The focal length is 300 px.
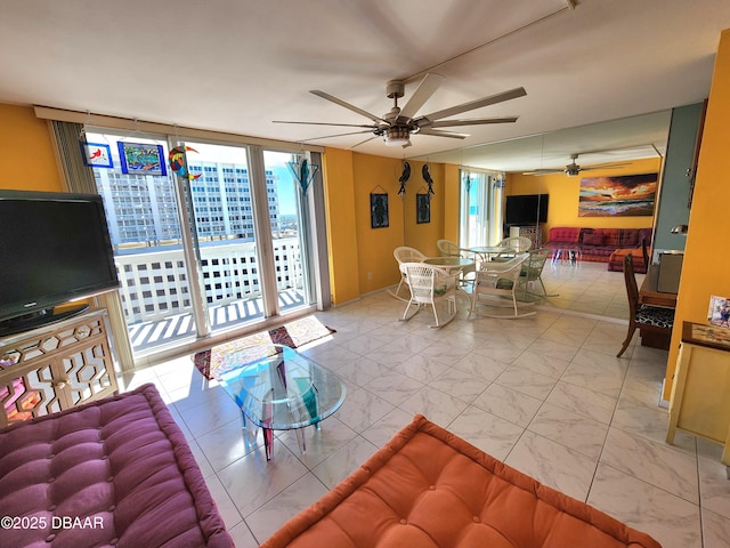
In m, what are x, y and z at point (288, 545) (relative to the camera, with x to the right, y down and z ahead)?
(-0.24, 0.85, 0.94)

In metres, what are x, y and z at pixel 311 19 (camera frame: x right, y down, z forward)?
(-0.26, -1.23, 1.44)

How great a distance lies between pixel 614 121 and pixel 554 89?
164 centimetres

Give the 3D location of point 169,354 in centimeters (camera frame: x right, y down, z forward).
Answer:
(-214, 88, 325)

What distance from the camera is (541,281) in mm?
4469

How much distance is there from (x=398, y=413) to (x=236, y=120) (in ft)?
10.00

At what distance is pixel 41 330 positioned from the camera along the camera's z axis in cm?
187

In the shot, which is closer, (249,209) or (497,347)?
(497,347)

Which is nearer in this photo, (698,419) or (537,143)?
(698,419)

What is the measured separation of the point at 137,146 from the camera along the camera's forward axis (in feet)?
9.27

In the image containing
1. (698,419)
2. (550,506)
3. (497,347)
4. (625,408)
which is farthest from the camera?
(497,347)

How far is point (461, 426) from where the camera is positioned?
2.08m

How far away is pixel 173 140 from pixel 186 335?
2201 millimetres

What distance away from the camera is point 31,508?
3.48ft

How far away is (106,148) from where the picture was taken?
268 centimetres

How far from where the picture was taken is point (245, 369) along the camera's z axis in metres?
2.36

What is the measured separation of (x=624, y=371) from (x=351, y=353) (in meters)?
2.50

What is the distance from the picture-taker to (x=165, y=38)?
1.53m

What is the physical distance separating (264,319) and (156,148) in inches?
88.9

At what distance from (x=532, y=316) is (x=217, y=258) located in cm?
445

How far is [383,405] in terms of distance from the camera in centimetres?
233

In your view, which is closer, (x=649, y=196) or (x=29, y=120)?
(x=29, y=120)

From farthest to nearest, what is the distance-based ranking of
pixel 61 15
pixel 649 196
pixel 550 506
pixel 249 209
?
pixel 649 196 > pixel 249 209 > pixel 61 15 > pixel 550 506
